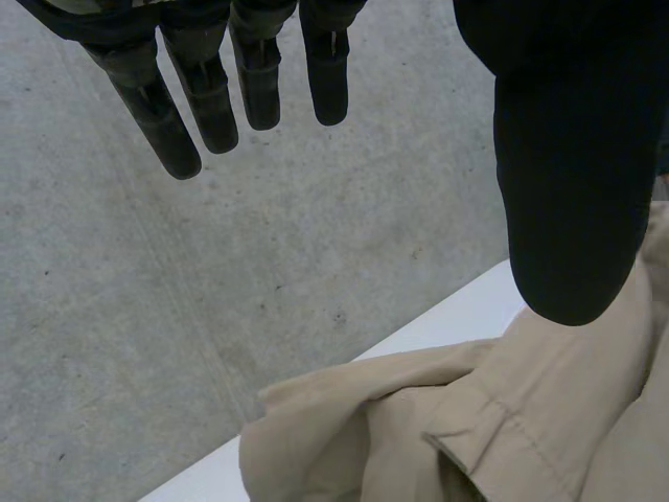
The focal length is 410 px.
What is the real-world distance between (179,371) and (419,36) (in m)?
0.803

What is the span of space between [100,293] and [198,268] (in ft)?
0.427

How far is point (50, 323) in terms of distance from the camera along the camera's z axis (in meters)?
0.514

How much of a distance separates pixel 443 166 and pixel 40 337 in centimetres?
74.6

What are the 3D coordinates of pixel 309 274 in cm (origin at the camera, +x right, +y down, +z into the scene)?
(-4.3, 3.4, 68.7)

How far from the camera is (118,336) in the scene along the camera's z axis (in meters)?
0.547

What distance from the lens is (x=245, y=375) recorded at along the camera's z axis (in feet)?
2.030

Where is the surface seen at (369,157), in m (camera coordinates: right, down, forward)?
(0.064, -0.182, 0.771)

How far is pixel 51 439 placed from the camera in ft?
1.642

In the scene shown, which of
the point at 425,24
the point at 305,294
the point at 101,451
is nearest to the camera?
the point at 101,451

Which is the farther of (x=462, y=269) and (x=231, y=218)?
(x=462, y=269)

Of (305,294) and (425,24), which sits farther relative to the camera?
(425,24)

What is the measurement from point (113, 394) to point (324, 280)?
348 mm

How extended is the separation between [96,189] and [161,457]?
375mm

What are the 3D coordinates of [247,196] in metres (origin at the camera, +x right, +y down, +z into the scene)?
(-0.140, -0.093, 0.653)

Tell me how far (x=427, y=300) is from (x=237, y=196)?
0.404 meters

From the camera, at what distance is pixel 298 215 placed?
0.690 meters

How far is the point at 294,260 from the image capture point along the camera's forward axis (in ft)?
2.220

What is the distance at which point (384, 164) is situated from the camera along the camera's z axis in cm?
78.5

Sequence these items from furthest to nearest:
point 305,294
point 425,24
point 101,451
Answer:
point 425,24 → point 305,294 → point 101,451

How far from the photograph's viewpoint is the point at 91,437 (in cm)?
51.9

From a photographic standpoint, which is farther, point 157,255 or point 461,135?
point 461,135

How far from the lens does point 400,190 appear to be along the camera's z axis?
796mm
